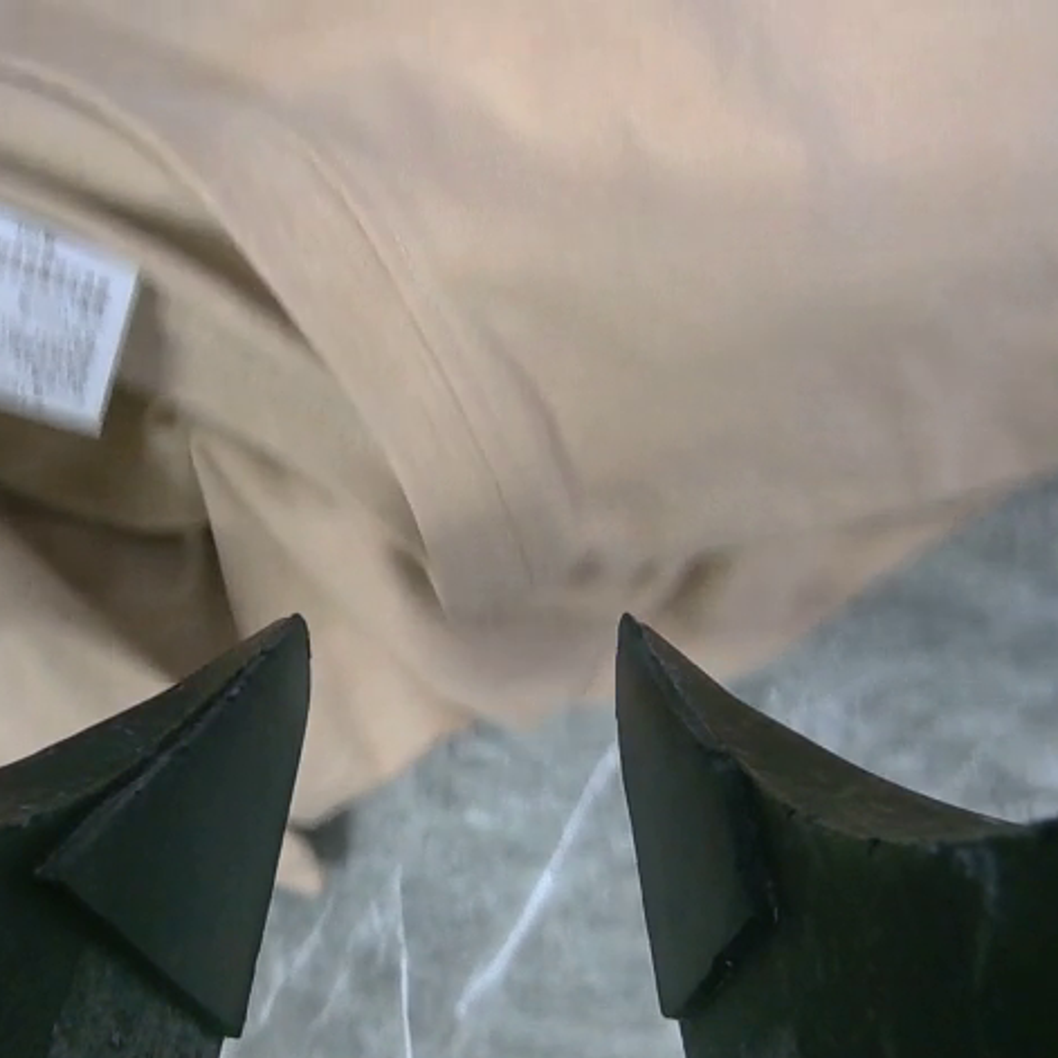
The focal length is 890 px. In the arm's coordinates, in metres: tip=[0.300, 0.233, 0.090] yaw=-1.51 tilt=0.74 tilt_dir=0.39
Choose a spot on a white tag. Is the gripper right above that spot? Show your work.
White tag: pixel (19, 304)
Where the gripper would land: (499, 606)
Gap right in the picture ≈ -0.066 m
Gap up in the picture ≈ 0.056 m
Picture right, in the arm's axes = (cos(yaw), sin(yaw)) = (cos(-1.51), sin(-1.51)) = (0.061, -0.998)
Picture up, in the arm's axes = (-sin(yaw), cos(yaw)) = (0.998, 0.061)
Move = gap right × picture right + gap up × picture up = -0.066 × (0.061, -0.998) + 0.056 × (0.998, 0.061) = (0.052, 0.069) m
Target = tip + move = (0.300, 0.233) + (0.052, 0.069) = (0.352, 0.302) m
Length of the move = √(0.052² + 0.069²) = 0.086 m
Lined up (within 0.02 m)? 0.086 ≥ 0.02, so no
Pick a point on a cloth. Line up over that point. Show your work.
Cloth: pixel (553, 320)
Where the gripper would land: (499, 606)
Gap right in the picture ≈ 0.013 m
Gap up in the picture ≈ 0.053 m
Picture right, in the arm's axes = (cos(yaw), sin(yaw)) = (cos(-1.51), sin(-1.51)) = (0.061, -0.998)
Picture up, in the arm's axes = (-sin(yaw), cos(yaw)) = (0.998, 0.061)
Move = gap right × picture right + gap up × picture up = 0.013 × (0.061, -0.998) + 0.053 × (0.998, 0.061) = (0.054, -0.010) m
Target = tip + move = (0.300, 0.233) + (0.054, -0.010) = (0.354, 0.223) m
Length of the move = √(0.054² + (-0.010)²) = 0.055 m
Lined up to begin with (within 0.02 m)? 0.055 ≥ 0.02, so no
